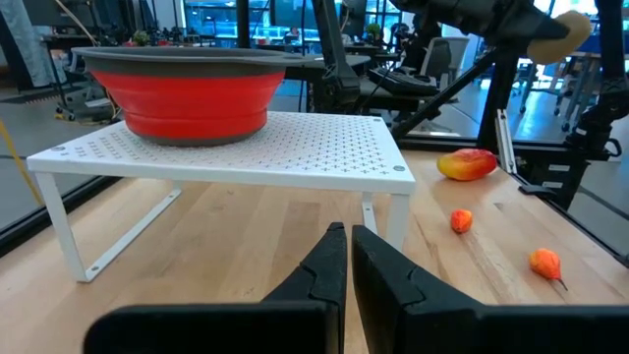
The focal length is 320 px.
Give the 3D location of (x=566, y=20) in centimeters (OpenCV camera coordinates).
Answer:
(32.9, -21.1, 41.5)

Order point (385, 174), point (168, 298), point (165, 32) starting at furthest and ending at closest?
1. point (165, 32)
2. point (168, 298)
3. point (385, 174)

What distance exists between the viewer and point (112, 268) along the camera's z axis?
0.342m

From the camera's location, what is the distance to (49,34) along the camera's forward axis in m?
3.389

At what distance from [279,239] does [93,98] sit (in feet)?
15.032

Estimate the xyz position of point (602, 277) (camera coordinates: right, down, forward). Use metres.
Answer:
(0.321, 0.109, 0.354)

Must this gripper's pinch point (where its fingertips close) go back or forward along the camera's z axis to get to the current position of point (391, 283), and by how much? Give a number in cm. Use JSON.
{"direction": "back", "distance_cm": 4.3}

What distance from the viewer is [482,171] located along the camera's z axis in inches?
23.08

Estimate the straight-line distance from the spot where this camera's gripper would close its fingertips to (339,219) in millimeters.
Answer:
342

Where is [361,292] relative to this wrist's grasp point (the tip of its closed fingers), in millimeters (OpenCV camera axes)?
(2, 13, -20)

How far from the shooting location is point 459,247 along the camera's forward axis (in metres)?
0.398

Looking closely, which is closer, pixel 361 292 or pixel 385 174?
pixel 361 292

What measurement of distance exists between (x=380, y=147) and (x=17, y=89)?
17.344 ft

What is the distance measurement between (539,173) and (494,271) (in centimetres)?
51.4

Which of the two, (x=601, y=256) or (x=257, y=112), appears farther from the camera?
(x=601, y=256)

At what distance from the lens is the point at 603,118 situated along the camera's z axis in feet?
2.256

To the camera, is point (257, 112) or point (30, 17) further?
point (30, 17)

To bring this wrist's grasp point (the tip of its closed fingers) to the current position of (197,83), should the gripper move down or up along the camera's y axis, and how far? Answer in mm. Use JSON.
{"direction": "up", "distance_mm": 94}

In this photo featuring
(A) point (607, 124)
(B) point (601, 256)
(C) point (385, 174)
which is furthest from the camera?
(A) point (607, 124)

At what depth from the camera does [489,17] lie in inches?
17.96

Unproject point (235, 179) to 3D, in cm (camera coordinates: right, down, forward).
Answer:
(-6.4, -0.1, 25.2)

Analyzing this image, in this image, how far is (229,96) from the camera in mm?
263

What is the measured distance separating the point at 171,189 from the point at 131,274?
205 mm

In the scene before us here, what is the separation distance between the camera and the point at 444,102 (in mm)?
719

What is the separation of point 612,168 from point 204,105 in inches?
145.90

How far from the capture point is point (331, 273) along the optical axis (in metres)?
0.070

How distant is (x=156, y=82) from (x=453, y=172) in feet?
1.658
